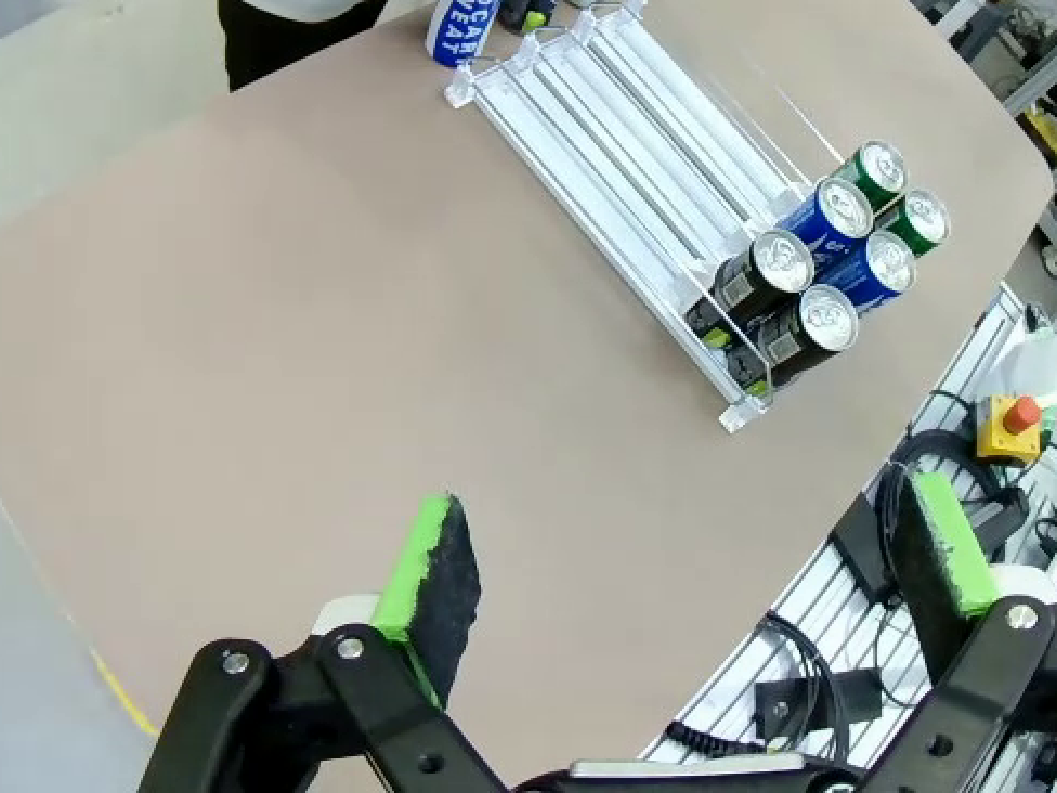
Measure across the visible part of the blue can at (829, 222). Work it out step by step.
Physical span ≈ 5.2 cm
Endpoints: (807, 199), (854, 247)
Apparent span = √((854 − 807)² + (247 − 199)²) = 67 px
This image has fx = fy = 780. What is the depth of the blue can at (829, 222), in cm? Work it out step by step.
Depth = focal length × physical span ÷ apparent span = 780 × 5.2 ÷ 67 = 60.5 cm
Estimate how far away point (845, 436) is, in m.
0.689
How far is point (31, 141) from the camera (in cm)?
129.6
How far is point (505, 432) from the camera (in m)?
0.567
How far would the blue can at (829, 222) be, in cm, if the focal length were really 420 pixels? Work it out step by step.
Depth = focal length × physical span ÷ apparent span = 420 × 5.2 ÷ 67 = 32.6 cm
